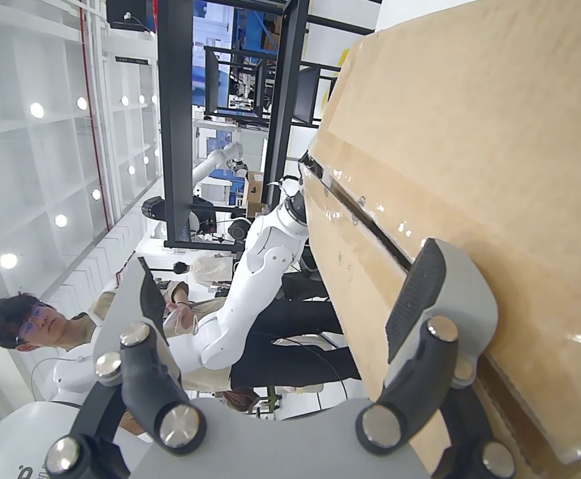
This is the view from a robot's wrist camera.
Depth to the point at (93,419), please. That's 0.071 metres.
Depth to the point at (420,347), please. That's 0.070 metres.
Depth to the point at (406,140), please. That's 0.138 metres.
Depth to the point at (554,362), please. That's 0.076 metres.
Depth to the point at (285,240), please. That's 0.478 metres.
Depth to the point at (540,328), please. That's 0.080 metres.
